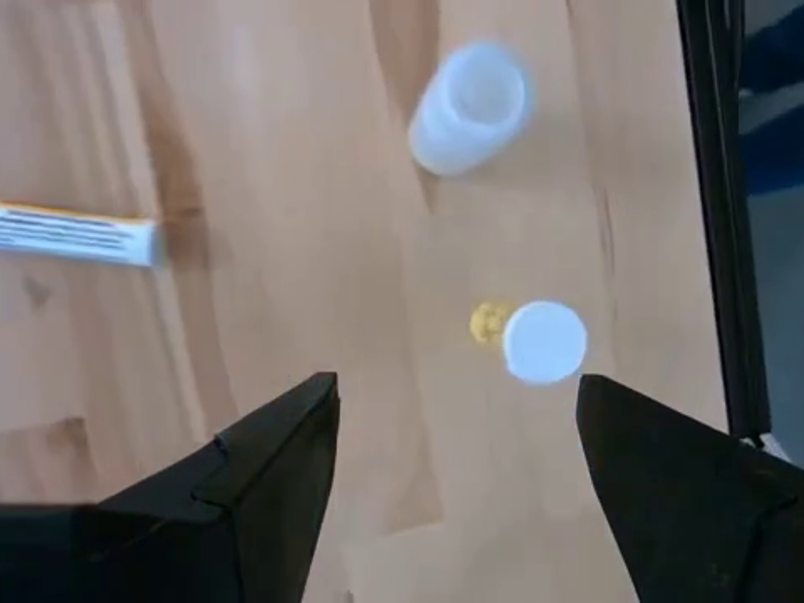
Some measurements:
(1) If each object's y is its pixel distance from the top edge of the image, which is farther from zero, the white bottle @ (478,101) or the white cap @ (545,335)?
Solution: The white cap.
(2) Gust hitting the white cap @ (545,335) on its outward-facing side: would it move right or left in the photo?
Solution: Left.
